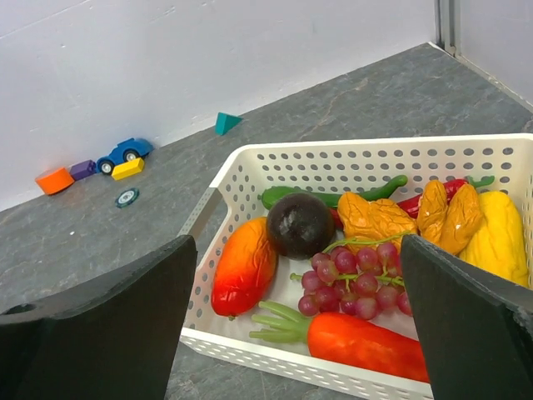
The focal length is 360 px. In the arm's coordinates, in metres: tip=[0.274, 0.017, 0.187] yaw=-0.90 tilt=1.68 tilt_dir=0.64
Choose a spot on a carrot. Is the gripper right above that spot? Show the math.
Carrot: at (346, 339)
Spot straight below the gripper: (365, 370)
Error right in the picture ≈ -0.011 m
Error up in the picture ≈ 0.020 m
Picture right, in the arm's axes = (cos(yaw), sin(yaw)) = (cos(-0.90), sin(-0.90)) = (0.622, -0.783)
Picture up, in the arm's axes = (-sin(yaw), cos(yaw)) = (0.783, 0.622)
Move = error right × picture right + error up × picture up = -0.011 × (0.622, -0.783) + 0.020 × (0.783, 0.622) = (0.009, 0.021) m
New position = tip + move = (0.274, 0.017) + (0.009, 0.021) = (0.283, 0.038) m
Distance to move = √(0.009² + 0.021²) = 0.023 m
Lined up (within 0.02 m)? 0.023 ≥ 0.02, so no
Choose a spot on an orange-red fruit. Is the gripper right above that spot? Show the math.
Orange-red fruit: at (245, 271)
Spot straight below the gripper: (365, 370)
Error right in the picture ≈ -0.093 m
Error up in the picture ≈ 0.089 m
Picture right, in the arm's axes = (cos(yaw), sin(yaw)) = (cos(-0.90), sin(-0.90)) = (0.622, -0.783)
Picture up, in the arm's axes = (-sin(yaw), cos(yaw)) = (0.783, 0.622)
Move = error right × picture right + error up × picture up = -0.093 × (0.622, -0.783) + 0.089 × (0.783, 0.622) = (0.012, 0.128) m
New position = tip + move = (0.274, 0.017) + (0.012, 0.128) = (0.286, 0.145) m
Distance to move = √(0.012² + 0.128²) = 0.129 m
Lined up (within 0.02 m)? 0.129 ≥ 0.02, so no
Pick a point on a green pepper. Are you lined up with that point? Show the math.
Green pepper: at (375, 195)
Spot straight below the gripper: (365, 370)
Error right in the picture ≈ 0.030 m
Error up in the picture ≈ 0.164 m
Picture right, in the arm's axes = (cos(yaw), sin(yaw)) = (cos(-0.90), sin(-0.90)) = (0.622, -0.783)
Picture up, in the arm's axes = (-sin(yaw), cos(yaw)) = (0.783, 0.622)
Move = error right × picture right + error up × picture up = 0.030 × (0.622, -0.783) + 0.164 × (0.783, 0.622) = (0.147, 0.079) m
New position = tip + move = (0.274, 0.017) + (0.147, 0.079) = (0.421, 0.096) m
Distance to move = √(0.147² + 0.079²) = 0.167 m
Lined up (within 0.02 m)? 0.167 ≥ 0.02, so no
